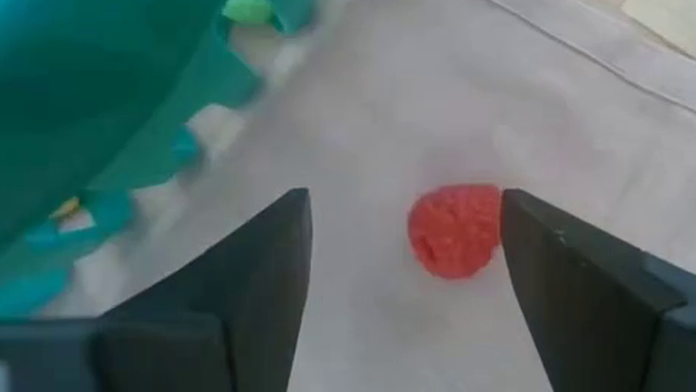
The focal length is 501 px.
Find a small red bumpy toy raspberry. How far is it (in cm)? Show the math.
Pixel: (456, 231)
Edge pixels: (455, 185), (455, 278)
Apparent span = 278 - 185 = 93 px
Real span ~ 2.6 cm
Distance from the camera = focal length * real span / apparent span = 501 * 2.6 / 93 = 14.0 cm
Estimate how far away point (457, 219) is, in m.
0.139
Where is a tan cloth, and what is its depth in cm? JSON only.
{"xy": [585, 85], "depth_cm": 14.2}
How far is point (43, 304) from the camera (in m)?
0.147
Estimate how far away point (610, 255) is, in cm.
7.2
